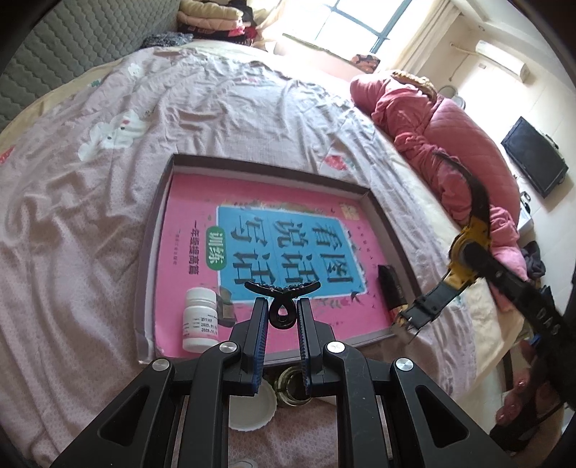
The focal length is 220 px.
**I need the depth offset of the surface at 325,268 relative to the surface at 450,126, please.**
Approximately -15.7 inches.

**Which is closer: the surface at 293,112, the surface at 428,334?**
The surface at 428,334.

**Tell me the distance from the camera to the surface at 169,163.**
Approximately 8.5 inches.

